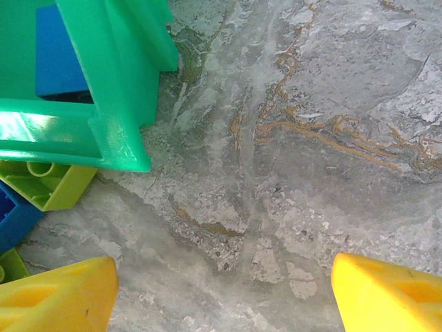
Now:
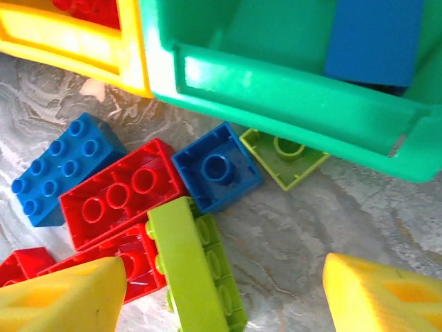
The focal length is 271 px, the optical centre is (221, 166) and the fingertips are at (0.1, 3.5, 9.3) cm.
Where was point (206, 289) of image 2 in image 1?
out of view
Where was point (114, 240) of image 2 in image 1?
out of view
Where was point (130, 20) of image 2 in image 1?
out of view
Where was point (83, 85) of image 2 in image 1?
out of view
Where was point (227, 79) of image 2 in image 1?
out of view
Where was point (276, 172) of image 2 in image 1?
[32, 195]
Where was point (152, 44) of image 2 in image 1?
out of view
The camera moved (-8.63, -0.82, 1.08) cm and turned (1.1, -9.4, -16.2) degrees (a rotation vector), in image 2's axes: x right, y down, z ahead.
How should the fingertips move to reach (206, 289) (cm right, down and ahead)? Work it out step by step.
Same point in image 1: out of view, so can't triangulate
Estimated depth: about 10.7 cm
Right of the camera = (x - centre x) * depth / focal length = (206 - 221) * 10.7 / 271 = -0.6 cm
Down from the camera = (y - centre y) * depth / focal length = (289 - 166) * 10.7 / 271 = 4.9 cm
Offset = (right, down, depth) - fingertips = (-0.6, 4.9, 10.7) - (0.1, 3.5, 9.3) = (-0.7, 1.4, 1.4) cm
Between the fingers? maybe
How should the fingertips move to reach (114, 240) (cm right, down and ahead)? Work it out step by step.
Same point in image 1: out of view, so can't triangulate
Estimated depth: about 13.0 cm
Right of the camera = (x - centre x) * depth / focal length = (114 - 221) * 13.0 / 271 = -5.1 cm
Down from the camera = (y - centre y) * depth / focal length = (240 - 166) * 13.0 / 271 = 3.5 cm
Offset = (right, down, depth) - fingertips = (-5.1, 3.5, 13.0) - (0.1, 3.5, 9.3) = (-5.2, 0.0, 3.7) cm
Between the fingers? no
